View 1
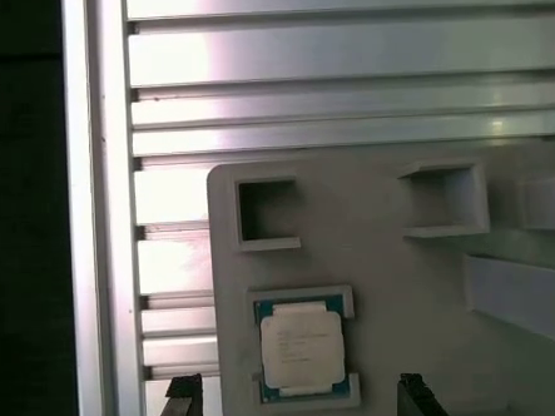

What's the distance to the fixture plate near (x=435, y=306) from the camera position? About 28.3 cm.
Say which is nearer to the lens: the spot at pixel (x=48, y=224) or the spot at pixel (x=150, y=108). Looks like the spot at pixel (x=150, y=108).
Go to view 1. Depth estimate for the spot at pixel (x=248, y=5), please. The spot at pixel (x=248, y=5) sits about 28.9 cm away.
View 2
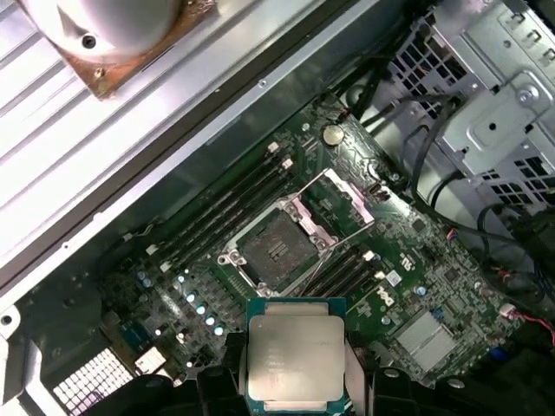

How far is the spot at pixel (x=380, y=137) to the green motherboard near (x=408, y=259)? It's about 12.7 cm.
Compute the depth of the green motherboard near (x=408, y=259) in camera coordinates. Estimated at 33.8 cm.
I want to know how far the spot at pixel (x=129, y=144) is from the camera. It's roughly 35.5 cm from the lens.
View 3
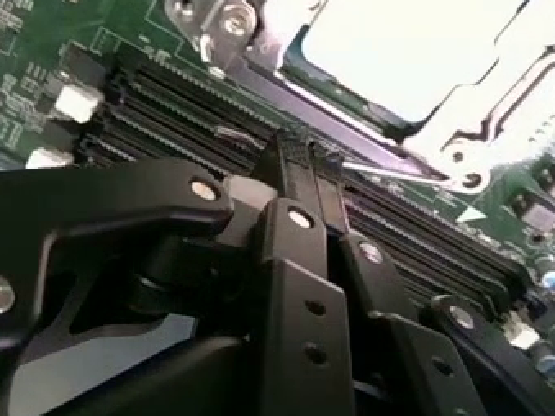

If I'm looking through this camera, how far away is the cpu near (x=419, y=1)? Around 15.3 cm.
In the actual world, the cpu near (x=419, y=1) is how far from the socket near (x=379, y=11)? Estimated: 1.0 cm.
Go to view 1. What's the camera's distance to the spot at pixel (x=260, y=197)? Maybe 28.1 cm.
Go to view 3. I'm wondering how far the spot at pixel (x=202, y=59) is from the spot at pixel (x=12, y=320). Best guess: 11.1 cm.
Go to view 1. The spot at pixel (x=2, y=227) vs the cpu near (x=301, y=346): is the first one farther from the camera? Yep.
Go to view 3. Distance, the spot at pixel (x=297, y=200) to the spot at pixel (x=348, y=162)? I get 5.8 cm.
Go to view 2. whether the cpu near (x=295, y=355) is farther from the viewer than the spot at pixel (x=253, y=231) Nope.
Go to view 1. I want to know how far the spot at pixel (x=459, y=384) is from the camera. 28.3 cm, roughly.
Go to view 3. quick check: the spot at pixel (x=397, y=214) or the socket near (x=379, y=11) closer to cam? The socket near (x=379, y=11), I think.
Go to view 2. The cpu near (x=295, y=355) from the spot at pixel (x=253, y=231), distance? 18.9 cm
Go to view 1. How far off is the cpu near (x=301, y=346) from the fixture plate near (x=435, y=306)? I'd say 8.1 cm.
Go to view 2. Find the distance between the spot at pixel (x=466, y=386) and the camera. Depth: 10.2 cm.
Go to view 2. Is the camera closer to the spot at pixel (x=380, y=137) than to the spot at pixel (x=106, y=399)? Nope.
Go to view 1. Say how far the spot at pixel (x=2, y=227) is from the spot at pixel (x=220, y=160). It comes to 101.1 cm.
